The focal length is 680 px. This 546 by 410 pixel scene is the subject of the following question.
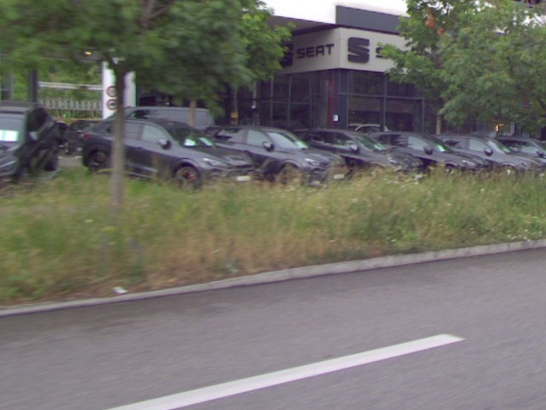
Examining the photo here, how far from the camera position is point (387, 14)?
108 ft

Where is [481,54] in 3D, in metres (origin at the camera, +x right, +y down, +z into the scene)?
(4.18, -2.91, 13.15)

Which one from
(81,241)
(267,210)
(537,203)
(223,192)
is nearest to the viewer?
(81,241)

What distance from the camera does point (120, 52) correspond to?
8.13 m

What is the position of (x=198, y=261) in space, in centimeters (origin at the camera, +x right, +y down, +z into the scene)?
(-85, 64, 855)

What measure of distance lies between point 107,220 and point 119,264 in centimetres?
77

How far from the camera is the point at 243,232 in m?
9.29

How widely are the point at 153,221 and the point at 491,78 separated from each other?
23.2ft

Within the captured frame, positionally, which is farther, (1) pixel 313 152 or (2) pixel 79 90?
(1) pixel 313 152

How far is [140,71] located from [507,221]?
653 centimetres

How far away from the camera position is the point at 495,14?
1290cm

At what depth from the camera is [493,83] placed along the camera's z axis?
43.4ft

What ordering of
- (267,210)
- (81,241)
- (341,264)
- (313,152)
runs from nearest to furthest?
(81,241), (341,264), (267,210), (313,152)

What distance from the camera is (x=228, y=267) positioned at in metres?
8.62

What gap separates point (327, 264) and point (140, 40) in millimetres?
3520

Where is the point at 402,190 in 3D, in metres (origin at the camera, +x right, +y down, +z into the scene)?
(2.02, -0.21, 10.51)

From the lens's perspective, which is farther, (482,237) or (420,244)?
(482,237)

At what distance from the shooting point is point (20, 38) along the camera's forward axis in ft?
25.6

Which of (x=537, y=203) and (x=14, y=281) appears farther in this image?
(x=537, y=203)

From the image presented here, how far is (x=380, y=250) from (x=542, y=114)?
6.62m

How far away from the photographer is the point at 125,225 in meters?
9.26

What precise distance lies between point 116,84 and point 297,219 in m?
2.91

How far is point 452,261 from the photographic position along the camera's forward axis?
9.78m
